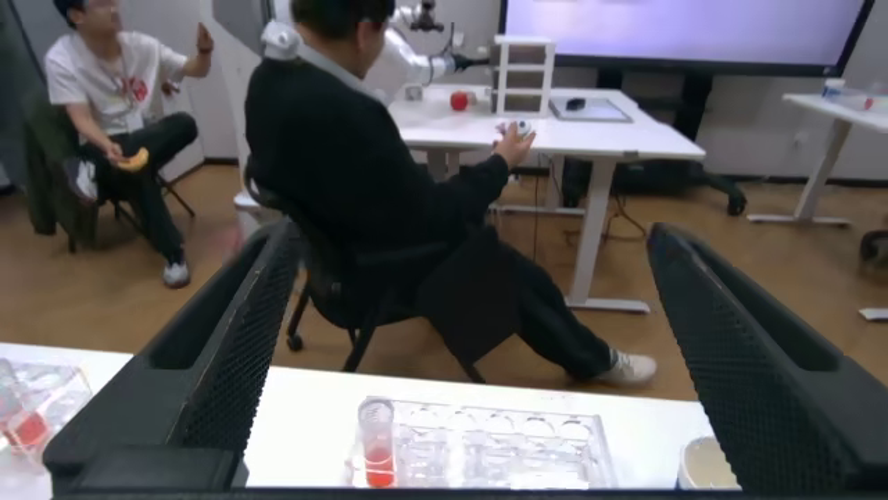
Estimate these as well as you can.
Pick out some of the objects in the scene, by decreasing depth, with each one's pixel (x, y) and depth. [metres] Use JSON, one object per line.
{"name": "large display screen", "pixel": [819, 36], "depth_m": 2.433}
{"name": "black office chair", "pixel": [873, 247], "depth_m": 2.287}
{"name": "red apple", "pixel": [459, 100], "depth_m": 1.934}
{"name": "white shelf rack", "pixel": [516, 53], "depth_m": 1.785}
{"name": "black office chair", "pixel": [468, 293], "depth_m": 1.068}
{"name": "clear plastic container", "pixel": [436, 446], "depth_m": 0.480}
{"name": "clear tube with red liquid", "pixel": [376, 417], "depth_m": 0.385}
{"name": "white paper cup", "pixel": [704, 465], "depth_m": 0.375}

